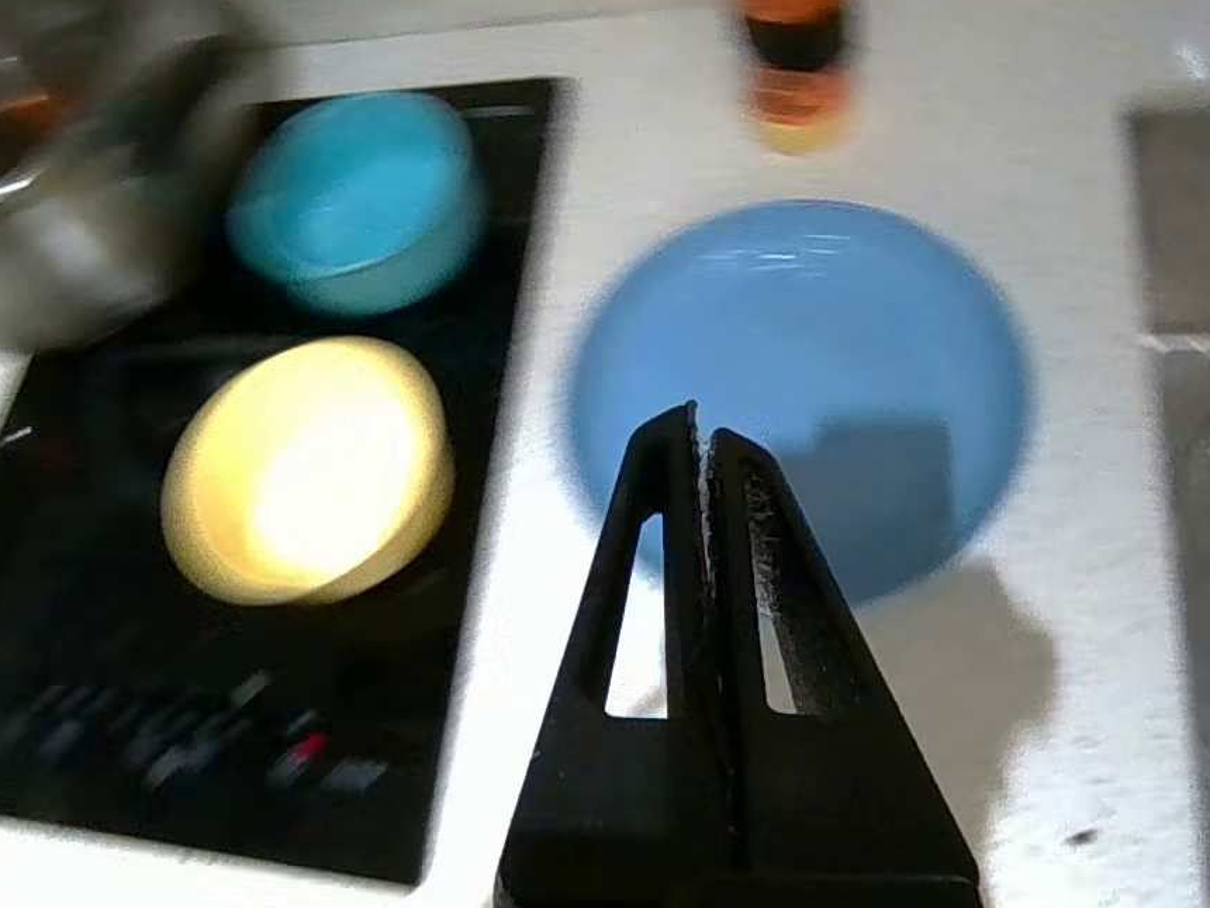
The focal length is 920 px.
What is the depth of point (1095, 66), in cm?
45.2
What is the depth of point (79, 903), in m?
0.406
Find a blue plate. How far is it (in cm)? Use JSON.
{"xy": [799, 345], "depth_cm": 42.3}
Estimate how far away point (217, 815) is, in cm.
40.1
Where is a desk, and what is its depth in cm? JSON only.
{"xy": [1107, 697], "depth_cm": 34.4}
